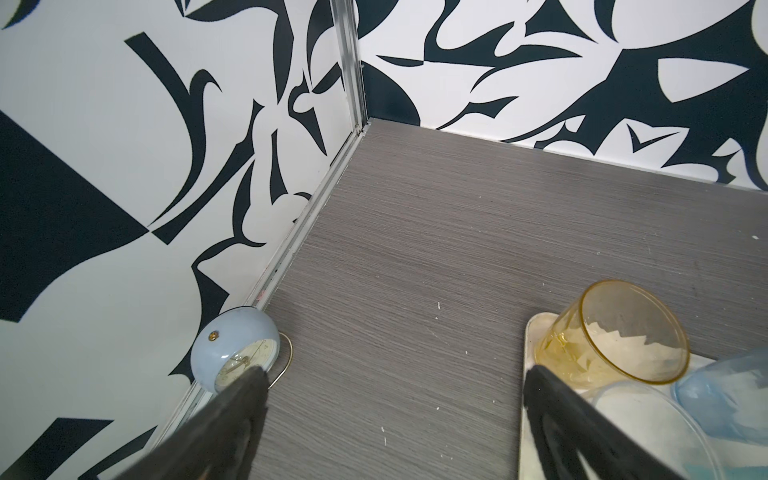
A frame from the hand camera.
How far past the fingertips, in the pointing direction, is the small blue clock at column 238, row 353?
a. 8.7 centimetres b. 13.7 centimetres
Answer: b.
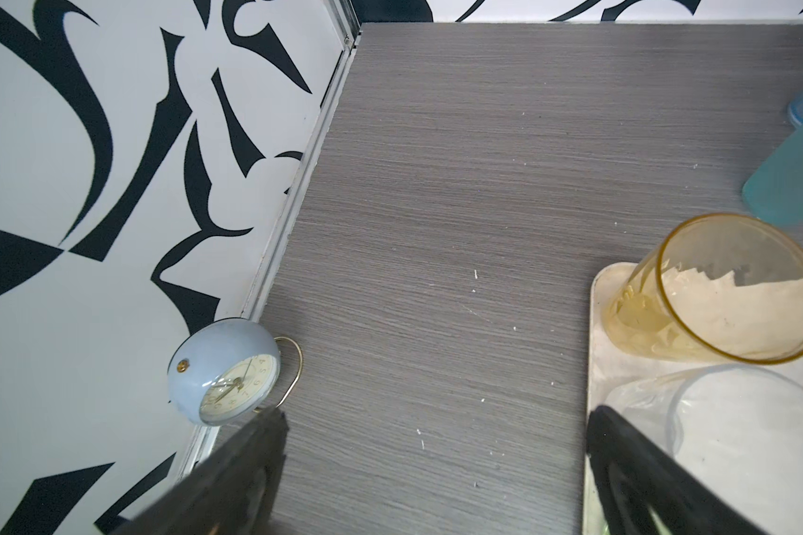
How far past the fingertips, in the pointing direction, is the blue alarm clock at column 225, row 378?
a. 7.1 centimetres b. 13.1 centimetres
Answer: b.
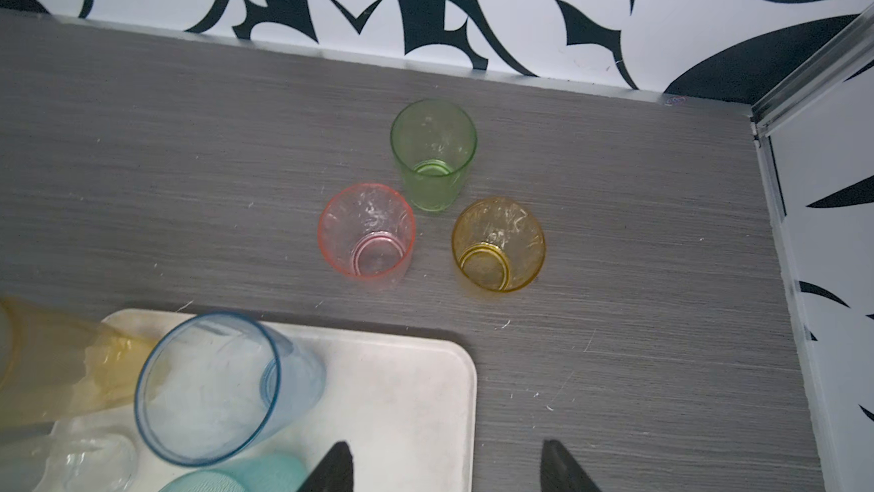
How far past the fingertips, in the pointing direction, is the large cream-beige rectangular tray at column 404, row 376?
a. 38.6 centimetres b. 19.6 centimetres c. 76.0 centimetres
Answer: b.
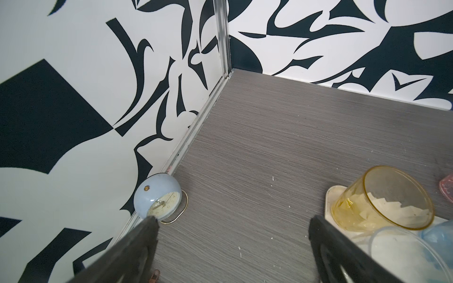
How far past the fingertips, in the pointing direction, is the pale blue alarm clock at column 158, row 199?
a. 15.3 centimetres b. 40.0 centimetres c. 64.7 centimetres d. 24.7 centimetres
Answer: a.
